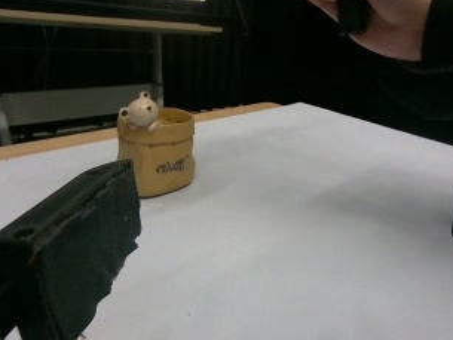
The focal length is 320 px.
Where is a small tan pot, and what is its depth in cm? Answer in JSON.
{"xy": [158, 150], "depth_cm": 32.0}
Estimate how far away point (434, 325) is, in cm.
22.3
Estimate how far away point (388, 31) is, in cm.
28.0
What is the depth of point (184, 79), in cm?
217.5
